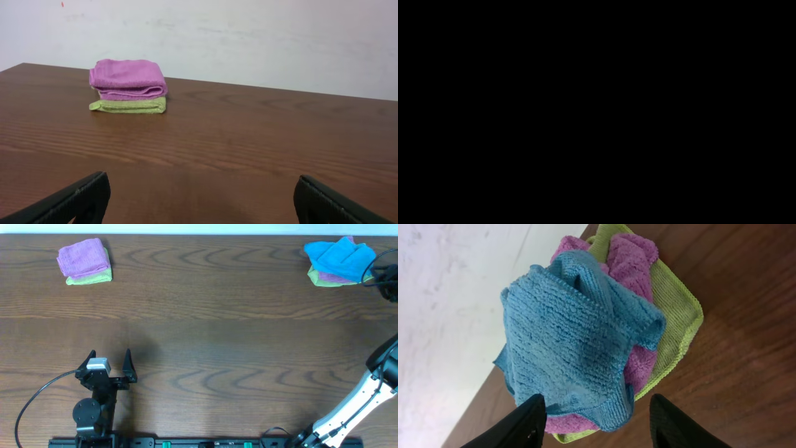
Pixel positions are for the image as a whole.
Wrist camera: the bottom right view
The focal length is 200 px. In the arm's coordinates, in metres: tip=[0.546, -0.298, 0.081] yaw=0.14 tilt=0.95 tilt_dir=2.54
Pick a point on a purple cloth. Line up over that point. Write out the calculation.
Purple cloth: pixel (633, 262)
Where the gripper would land: (678, 392)
Gap right in the image ≈ -0.018 m
Gap up in the image ≈ 0.103 m
Image right, in the arm's axes = (cos(yaw), sin(yaw)) = (cos(0.14), sin(0.14)) = (0.990, 0.140)
Image up, in the arm's axes = (-sin(yaw), cos(yaw)) = (-0.140, 0.990)
Move = gap right × image right + gap up × image up = -0.018 × (0.990, 0.140) + 0.103 × (-0.140, 0.990) = (-0.032, 0.099) m
Target = tip + move = (0.546, -0.298) + (-0.032, 0.099) = (0.514, -0.199) m
Length of the move = √((-0.032)² + 0.099²) = 0.104 m
Lined up before the move (within 0.02 m)? 0.104 ≥ 0.02, so no
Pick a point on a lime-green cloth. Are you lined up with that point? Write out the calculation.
Lime-green cloth: pixel (676, 303)
Where the gripper would land: (678, 392)
Gap right in the image ≈ 0.005 m
Gap up in the image ≈ 0.070 m
Image right, in the arm's axes = (cos(yaw), sin(yaw)) = (cos(0.14), sin(0.14)) = (0.990, 0.140)
Image up, in the arm's axes = (-sin(yaw), cos(yaw)) = (-0.140, 0.990)
Move = gap right × image right + gap up × image up = 0.005 × (0.990, 0.140) + 0.070 × (-0.140, 0.990) = (-0.005, 0.070) m
Target = tip + move = (0.546, -0.298) + (-0.005, 0.070) = (0.541, -0.228) m
Length of the move = √((-0.005)² + 0.070²) = 0.070 m
Lined up (within 0.02 m)? 0.070 ≥ 0.02, so no
